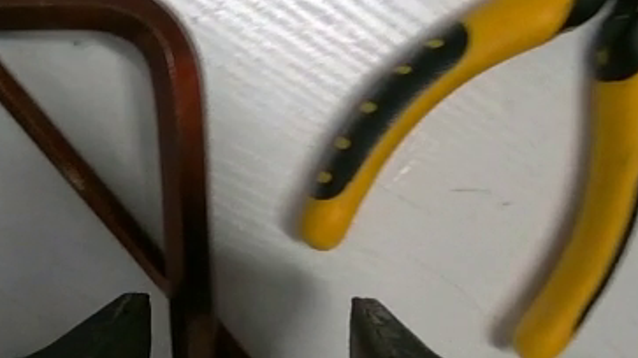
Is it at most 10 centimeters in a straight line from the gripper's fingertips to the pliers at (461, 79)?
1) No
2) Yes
2) Yes
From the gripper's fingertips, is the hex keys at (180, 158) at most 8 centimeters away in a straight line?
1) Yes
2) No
1) Yes
